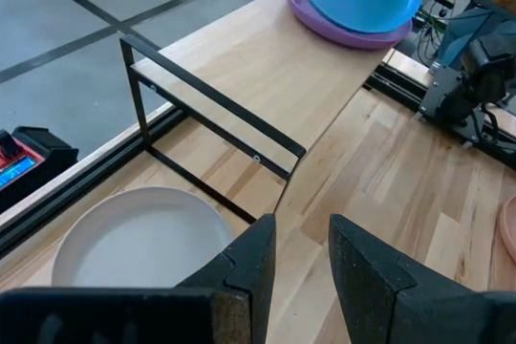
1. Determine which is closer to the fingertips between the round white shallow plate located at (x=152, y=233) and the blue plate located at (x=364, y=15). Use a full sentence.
When the round white shallow plate located at (x=152, y=233) and the blue plate located at (x=364, y=15) are compared by distance to the fingertips, the closer is the round white shallow plate.
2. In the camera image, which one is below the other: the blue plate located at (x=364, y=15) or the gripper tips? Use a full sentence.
The gripper tips appear below the blue plate located at (x=364, y=15) in the camera image.
